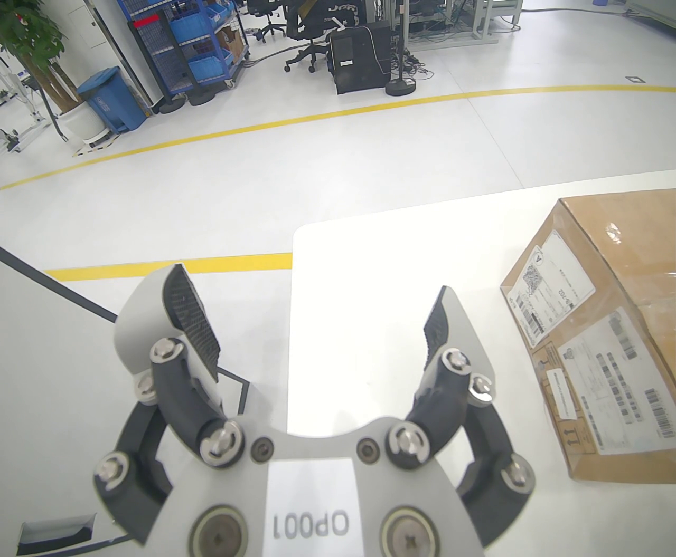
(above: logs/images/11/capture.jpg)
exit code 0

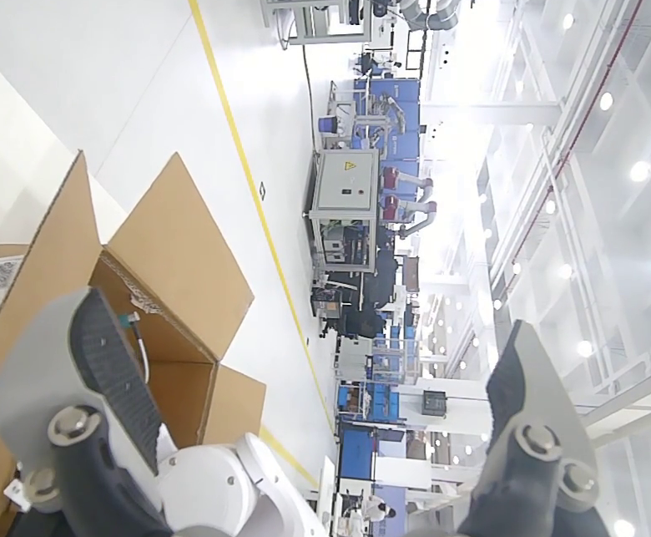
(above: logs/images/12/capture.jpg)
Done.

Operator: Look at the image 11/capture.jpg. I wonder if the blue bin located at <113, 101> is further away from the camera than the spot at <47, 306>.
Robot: yes
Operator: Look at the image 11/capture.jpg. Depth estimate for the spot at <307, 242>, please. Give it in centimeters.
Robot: 47.6 centimeters.
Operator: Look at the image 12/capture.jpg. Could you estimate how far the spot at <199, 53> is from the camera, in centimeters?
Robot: Close to 219.3 centimeters.
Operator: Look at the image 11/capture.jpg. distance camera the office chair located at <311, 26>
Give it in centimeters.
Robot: The depth is 231.1 centimeters.
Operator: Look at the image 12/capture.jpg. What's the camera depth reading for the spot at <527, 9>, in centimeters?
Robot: About 625.3 centimeters.
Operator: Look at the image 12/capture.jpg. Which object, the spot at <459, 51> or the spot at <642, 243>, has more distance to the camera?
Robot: That's the spot at <459, 51>.
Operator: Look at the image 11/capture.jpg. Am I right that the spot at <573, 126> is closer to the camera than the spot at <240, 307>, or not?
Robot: no
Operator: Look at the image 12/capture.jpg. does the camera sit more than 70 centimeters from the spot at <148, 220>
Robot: no
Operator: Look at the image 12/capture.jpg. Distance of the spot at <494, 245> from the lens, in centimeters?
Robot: It's 707.8 centimeters away.
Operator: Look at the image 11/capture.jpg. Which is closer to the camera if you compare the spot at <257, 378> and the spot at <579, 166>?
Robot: It's the spot at <257, 378>.
